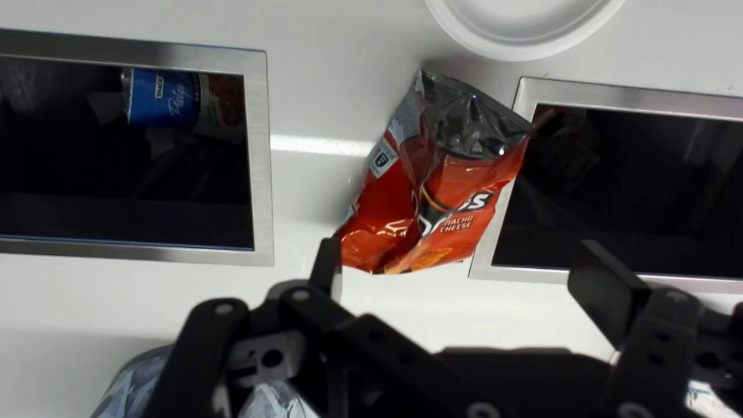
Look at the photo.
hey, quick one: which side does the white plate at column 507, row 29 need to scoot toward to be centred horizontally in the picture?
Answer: left
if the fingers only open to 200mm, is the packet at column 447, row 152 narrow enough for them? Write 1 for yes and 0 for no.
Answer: 1
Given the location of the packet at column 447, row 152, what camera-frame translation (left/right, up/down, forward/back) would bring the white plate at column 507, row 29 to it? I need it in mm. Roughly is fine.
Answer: 50mm left / 92mm down / 54mm back
